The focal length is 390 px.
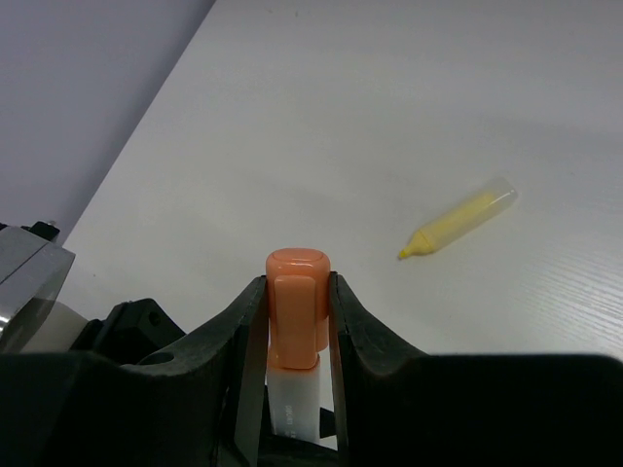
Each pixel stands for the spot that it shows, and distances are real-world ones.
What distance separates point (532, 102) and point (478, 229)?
0.404 feet

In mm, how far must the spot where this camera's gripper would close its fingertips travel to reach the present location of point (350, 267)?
199

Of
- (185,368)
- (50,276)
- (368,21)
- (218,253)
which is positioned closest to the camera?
(185,368)

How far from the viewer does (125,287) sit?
0.46 m

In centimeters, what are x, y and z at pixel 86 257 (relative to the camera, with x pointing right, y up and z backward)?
(-30.7, -2.8, -51.4)

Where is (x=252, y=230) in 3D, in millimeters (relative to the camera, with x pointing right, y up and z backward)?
(-64, 7, -408)

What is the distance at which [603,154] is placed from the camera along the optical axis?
28.7 cm

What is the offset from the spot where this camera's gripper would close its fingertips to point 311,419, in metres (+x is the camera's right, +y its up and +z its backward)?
(0.004, -0.063, -0.023)

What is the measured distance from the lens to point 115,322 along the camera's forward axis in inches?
6.83

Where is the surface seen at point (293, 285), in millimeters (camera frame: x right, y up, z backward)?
(-7, -17, -133)

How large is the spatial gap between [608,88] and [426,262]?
20.0 cm

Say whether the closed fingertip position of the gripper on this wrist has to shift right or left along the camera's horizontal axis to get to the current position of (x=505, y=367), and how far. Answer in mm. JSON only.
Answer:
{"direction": "right", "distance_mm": 22}

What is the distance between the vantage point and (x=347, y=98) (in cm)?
41.7

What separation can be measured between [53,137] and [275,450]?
1.733 ft

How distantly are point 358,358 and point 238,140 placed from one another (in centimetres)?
43.1

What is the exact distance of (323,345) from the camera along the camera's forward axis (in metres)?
0.15

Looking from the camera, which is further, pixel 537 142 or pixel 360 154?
pixel 360 154

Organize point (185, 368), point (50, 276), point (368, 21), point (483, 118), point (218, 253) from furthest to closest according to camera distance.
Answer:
1. point (368, 21)
2. point (218, 253)
3. point (483, 118)
4. point (50, 276)
5. point (185, 368)

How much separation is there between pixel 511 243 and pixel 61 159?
0.57 metres

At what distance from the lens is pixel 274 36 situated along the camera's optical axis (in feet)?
1.68

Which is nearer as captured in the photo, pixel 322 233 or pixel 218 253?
pixel 322 233

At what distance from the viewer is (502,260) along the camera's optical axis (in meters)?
0.29

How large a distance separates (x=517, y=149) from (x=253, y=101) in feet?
1.02

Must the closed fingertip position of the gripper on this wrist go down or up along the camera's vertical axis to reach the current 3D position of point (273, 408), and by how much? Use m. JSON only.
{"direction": "down", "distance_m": 0.057}

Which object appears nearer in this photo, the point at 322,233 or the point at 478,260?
the point at 478,260

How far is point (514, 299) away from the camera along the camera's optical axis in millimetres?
279

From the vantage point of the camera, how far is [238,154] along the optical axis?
0.46 meters
